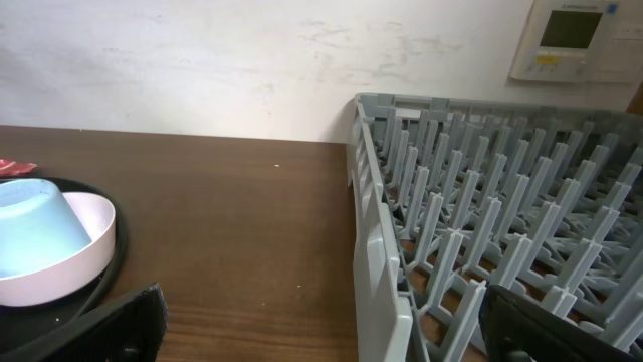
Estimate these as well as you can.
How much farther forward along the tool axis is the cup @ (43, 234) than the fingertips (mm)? 149
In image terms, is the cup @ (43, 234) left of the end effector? yes
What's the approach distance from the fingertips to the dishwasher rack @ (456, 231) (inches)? 5.6
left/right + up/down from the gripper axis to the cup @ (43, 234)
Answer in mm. left by 226; down by 80
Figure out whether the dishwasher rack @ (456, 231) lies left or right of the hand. right
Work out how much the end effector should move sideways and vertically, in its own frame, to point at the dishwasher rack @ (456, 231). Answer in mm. right by 106; down by 70
